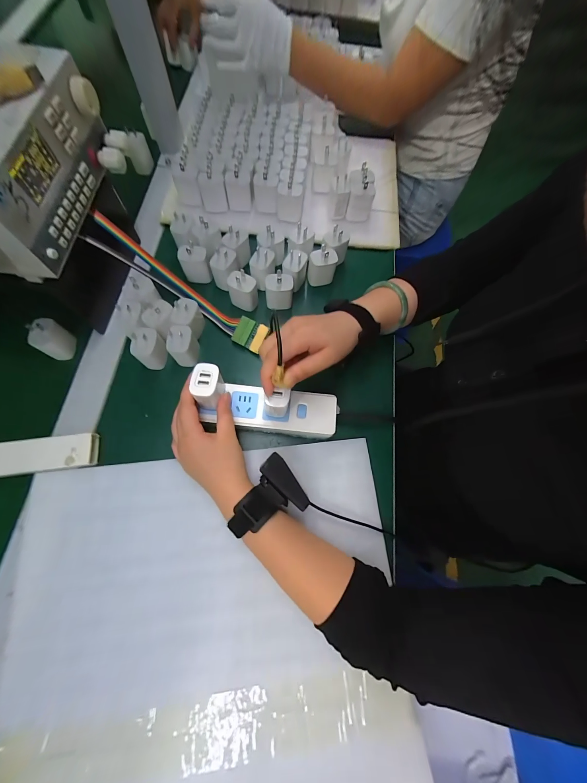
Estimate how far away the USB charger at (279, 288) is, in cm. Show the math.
Edge pixels: (278, 270), (278, 311)
Physical size ~ 6.2 cm
Size in pixels = 311 - 270 = 41 px
Focal length ~ 280 px
Depth = focal length * physical size / size in pixels = 280 * 6.2 / 41 = 42.3 cm
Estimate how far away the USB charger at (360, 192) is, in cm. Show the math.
Edge pixels: (364, 162), (359, 222)
Physical size ~ 10.3 cm
Size in pixels = sqrt((364 - 359)**2 + (222 - 162)**2) = 60 px
Depth = focal length * physical size / size in pixels = 280 * 10.3 / 60 = 48.1 cm
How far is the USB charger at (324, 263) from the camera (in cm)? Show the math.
Edge pixels: (323, 245), (323, 286)
Physical size ~ 6.5 cm
Size in pixels = 286 - 245 = 41 px
Depth = focal length * physical size / size in pixels = 280 * 6.5 / 41 = 44.4 cm
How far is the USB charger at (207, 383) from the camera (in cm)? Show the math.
Edge pixels: (207, 363), (207, 409)
Physical size ~ 5.6 cm
Size in pixels = 409 - 363 = 46 px
Depth = focal length * physical size / size in pixels = 280 * 5.6 / 46 = 34.1 cm
